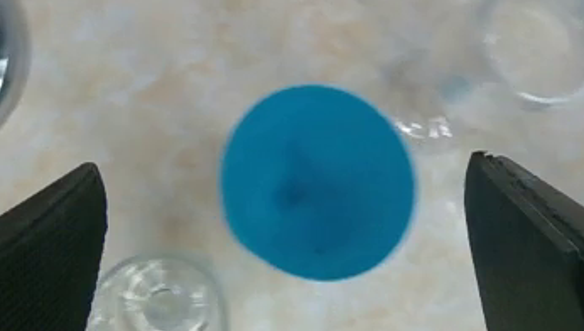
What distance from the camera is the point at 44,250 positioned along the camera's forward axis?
0.366 feet

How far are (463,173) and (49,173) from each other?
26.6cm

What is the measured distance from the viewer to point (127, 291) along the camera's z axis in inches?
18.08

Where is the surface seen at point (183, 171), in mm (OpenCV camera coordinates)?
(-69, 3, 468)

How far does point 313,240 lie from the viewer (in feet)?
1.046

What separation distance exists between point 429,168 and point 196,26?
7.09 inches

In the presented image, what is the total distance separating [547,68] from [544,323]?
0.744ft

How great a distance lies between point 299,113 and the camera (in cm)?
31.8

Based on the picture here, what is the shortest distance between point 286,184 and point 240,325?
0.564ft

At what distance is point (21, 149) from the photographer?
1.504ft

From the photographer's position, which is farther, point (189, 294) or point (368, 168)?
point (189, 294)

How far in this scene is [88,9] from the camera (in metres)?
0.470

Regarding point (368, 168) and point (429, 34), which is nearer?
point (368, 168)

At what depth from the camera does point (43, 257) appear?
111 mm

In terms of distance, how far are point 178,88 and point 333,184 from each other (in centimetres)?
18.4

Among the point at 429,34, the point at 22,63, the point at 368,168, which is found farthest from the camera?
the point at 429,34

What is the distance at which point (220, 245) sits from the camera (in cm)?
46.7

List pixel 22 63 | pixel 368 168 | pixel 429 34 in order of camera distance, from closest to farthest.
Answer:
1. pixel 368 168
2. pixel 22 63
3. pixel 429 34

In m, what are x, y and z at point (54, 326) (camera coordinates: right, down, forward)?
(-0.037, 0.025, 0.117)

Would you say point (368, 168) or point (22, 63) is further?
point (22, 63)

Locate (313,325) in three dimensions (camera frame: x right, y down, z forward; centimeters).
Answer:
(1.3, 9.8, 47.0)

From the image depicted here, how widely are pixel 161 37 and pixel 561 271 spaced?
40.5cm

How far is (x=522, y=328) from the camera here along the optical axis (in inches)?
4.63
